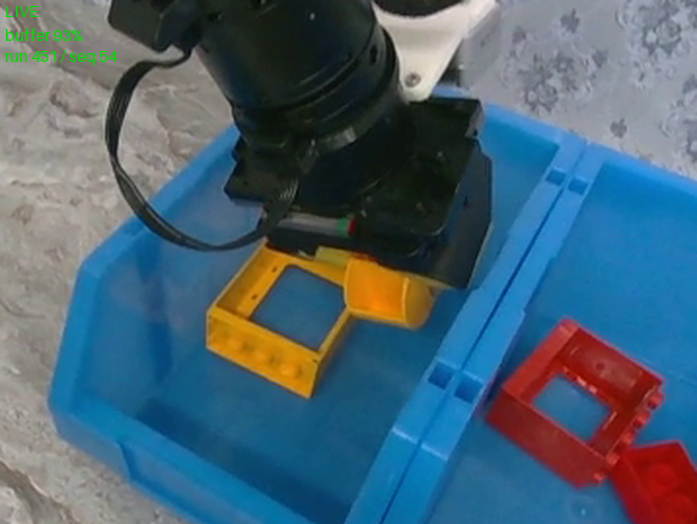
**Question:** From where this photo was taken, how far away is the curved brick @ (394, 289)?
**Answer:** 34.0 cm.

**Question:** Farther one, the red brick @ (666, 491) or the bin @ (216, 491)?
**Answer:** The red brick.

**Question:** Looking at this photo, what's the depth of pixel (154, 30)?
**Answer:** 20.6 cm.

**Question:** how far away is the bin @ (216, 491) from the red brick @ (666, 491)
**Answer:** 21.3 cm.

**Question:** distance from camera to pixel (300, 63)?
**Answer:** 23.3 cm.

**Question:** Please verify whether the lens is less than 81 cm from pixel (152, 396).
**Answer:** Yes.

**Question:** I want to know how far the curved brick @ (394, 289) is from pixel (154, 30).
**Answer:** 16.9 cm.

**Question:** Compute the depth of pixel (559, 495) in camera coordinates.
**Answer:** 37.8 cm.

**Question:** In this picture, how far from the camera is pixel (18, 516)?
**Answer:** 33.3 cm.

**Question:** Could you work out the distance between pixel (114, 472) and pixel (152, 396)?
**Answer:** 4.4 cm.

